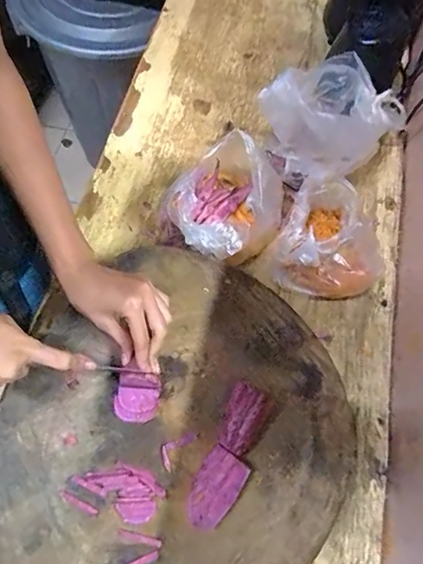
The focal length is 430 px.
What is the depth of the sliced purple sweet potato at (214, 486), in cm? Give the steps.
Edges: (234, 455), (194, 526)
True size ≈ 7.7 cm
Size in pixels = √((234 - 194)² + (526 - 455)²) = 81 px
Distance from the camera = focal length × true size / size in pixels = 430 × 7.7 / 81 = 40.9 cm
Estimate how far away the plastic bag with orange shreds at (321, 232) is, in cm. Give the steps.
Edges: (327, 181), (327, 299)
True size ≈ 15.0 cm
Size in pixels = 299 - 181 = 118 px
Distance from the camera = focal length × true size / size in pixels = 430 × 15.0 / 118 = 54.7 cm
